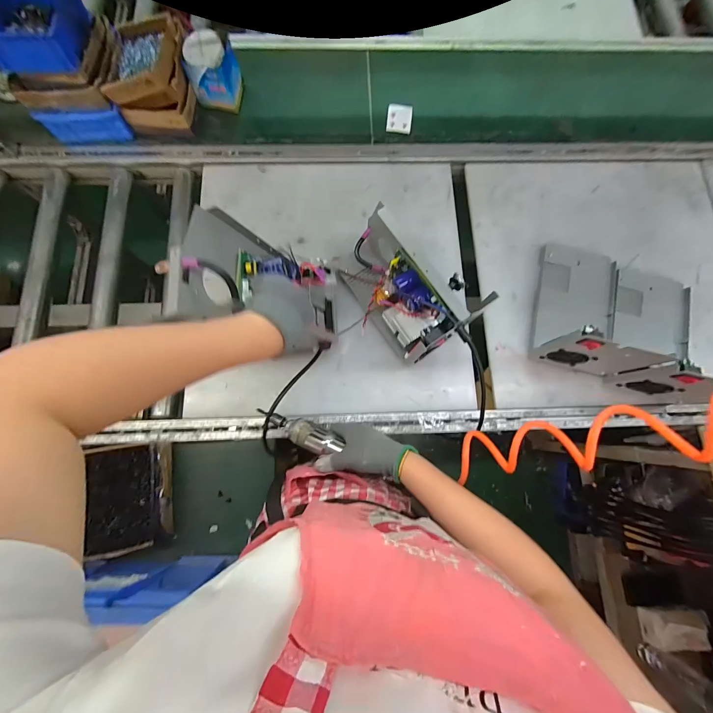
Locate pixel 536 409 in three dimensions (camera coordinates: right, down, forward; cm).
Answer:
(37.4, 10.9, 67.3)

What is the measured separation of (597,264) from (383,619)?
82.9cm

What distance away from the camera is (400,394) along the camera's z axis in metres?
0.661

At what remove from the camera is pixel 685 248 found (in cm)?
73.8

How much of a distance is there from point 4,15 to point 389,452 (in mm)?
1106

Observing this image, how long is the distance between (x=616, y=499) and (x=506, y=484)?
40.9 centimetres

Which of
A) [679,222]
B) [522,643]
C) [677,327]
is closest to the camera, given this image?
[522,643]

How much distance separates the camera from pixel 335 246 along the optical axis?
73.4 centimetres

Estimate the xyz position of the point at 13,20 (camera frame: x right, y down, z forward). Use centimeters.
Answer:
(-66.8, -65.4, 63.2)

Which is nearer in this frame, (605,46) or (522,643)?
(522,643)

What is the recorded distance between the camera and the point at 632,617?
0.960 meters

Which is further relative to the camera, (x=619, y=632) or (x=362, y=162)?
(x=619, y=632)

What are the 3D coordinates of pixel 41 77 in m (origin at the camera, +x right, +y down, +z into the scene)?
(-0.631, -0.559, 0.650)

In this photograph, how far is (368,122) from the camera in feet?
2.603

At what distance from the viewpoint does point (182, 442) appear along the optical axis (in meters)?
0.625

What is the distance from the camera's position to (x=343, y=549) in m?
0.226

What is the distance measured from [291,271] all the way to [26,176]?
84.8 cm

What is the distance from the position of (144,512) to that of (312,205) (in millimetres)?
706

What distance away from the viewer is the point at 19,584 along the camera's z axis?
142 millimetres

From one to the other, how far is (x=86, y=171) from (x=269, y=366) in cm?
70.9

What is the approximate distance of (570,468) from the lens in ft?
4.120

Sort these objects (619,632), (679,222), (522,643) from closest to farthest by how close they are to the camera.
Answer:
(522,643) < (679,222) < (619,632)
